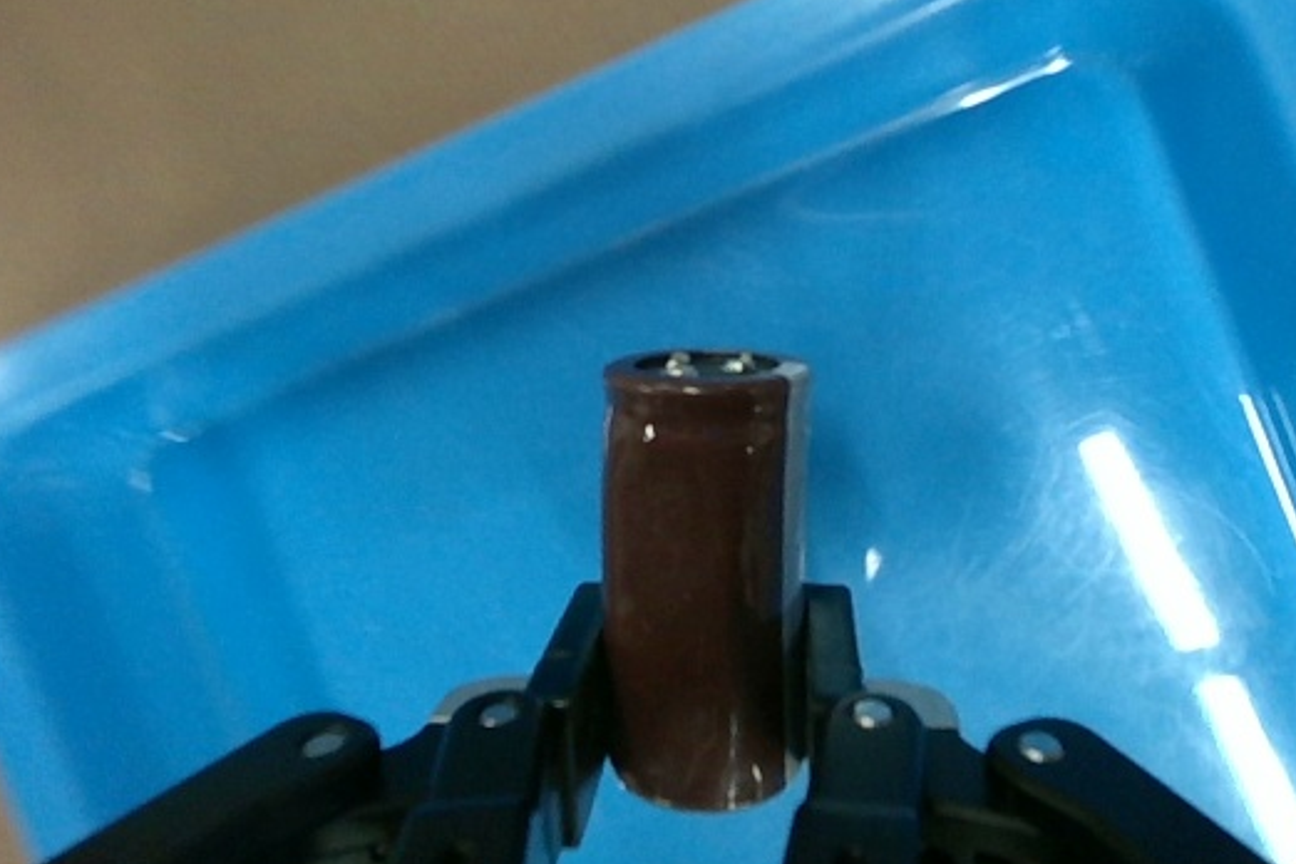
Query: How wide does the hand have to open to take the brown capacitor?
Result: around 27 mm
Query: Give me the range from the camera to the brown capacitor.
Result: around 124 mm
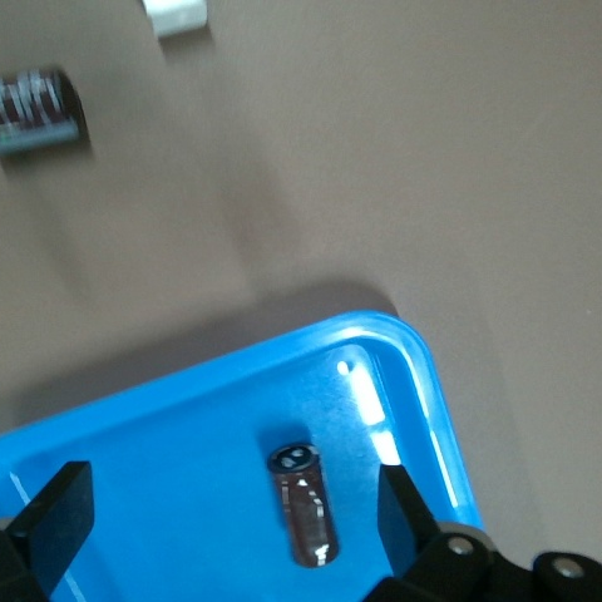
Query: How wide does the hand have to open to take the electrolytic capacitor at 294,464?
Result: around 24 mm
Query: Give me the range from the camera to the electrolytic capacitor at 294,464.
Result: around 259 mm
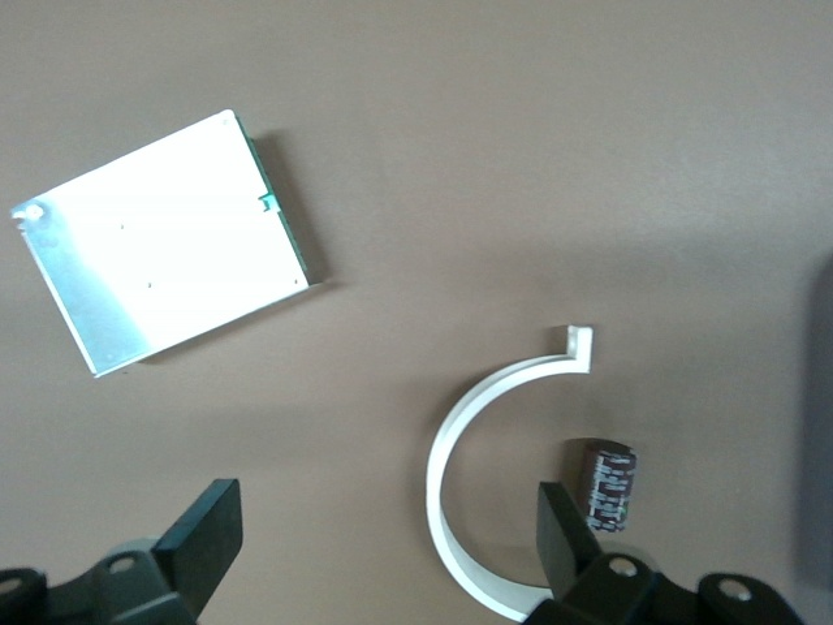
Query: How wide does the hand have to open to take the dark brown capacitor?
Result: around 27 mm
Query: Give me the range from the camera to the dark brown capacitor.
Result: around 284 mm
